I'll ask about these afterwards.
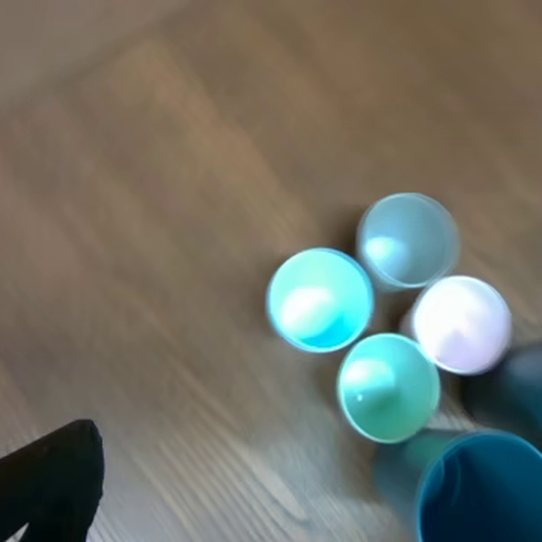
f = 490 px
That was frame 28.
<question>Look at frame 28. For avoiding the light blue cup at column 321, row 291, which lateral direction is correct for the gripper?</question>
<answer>right</answer>
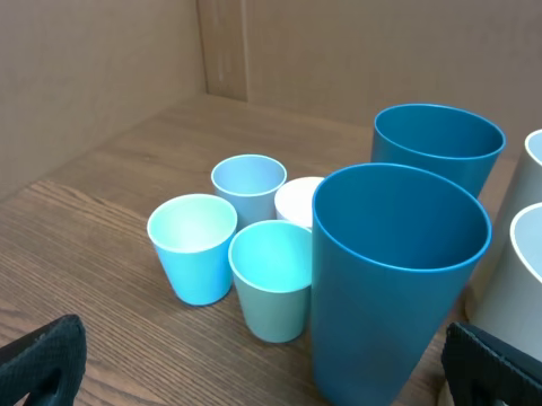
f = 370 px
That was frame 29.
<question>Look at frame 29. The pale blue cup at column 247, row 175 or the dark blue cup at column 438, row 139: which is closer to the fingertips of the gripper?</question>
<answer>the dark blue cup</answer>
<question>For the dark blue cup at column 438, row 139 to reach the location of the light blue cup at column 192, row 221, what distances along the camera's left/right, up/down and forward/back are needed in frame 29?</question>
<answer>21.6 cm left, 7.1 cm down and 4.4 cm forward</answer>
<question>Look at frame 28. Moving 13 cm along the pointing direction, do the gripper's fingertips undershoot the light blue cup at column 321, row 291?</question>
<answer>yes</answer>
